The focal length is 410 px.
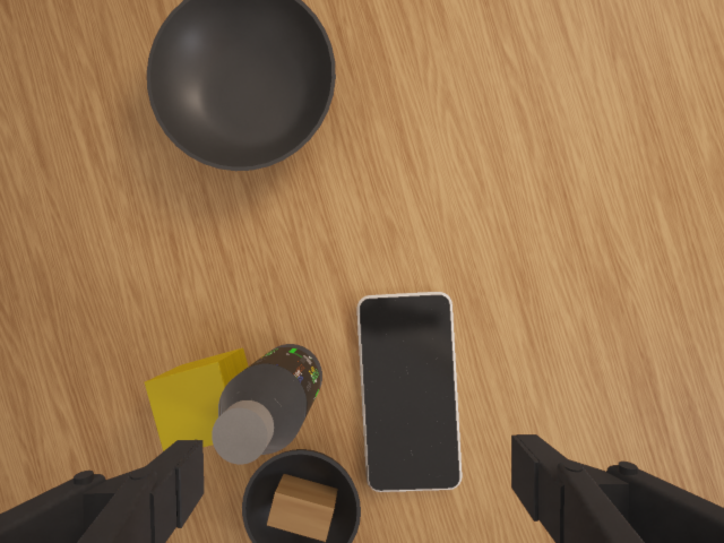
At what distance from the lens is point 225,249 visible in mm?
348

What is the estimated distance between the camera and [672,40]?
0.33 metres

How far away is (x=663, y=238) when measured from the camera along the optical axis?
0.33 m

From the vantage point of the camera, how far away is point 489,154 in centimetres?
33.9

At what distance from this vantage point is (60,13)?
0.35 meters

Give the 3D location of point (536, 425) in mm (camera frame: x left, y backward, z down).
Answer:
(-142, -337, 126)

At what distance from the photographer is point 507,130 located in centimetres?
33.8

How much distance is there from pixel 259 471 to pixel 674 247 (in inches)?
14.65

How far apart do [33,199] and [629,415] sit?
1.734ft

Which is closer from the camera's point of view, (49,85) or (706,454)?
(706,454)

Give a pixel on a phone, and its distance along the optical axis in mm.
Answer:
(408,391), 333 mm

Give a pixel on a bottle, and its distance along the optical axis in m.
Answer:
(266, 404), 0.236 m

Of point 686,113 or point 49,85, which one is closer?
point 686,113

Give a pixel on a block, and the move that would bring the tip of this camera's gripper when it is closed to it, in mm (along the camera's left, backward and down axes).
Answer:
(302, 507), offset (43, -169, 111)

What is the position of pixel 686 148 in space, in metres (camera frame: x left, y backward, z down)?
(-0.260, -0.332, -0.099)

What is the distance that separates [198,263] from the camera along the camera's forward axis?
34.9 centimetres

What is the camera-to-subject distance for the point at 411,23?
13.44 inches

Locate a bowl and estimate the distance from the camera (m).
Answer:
[308, 472], 0.341 m

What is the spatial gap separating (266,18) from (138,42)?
116 millimetres

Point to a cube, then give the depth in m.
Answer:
[191, 396], 0.292 m

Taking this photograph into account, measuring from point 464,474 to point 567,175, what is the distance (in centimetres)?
25.8
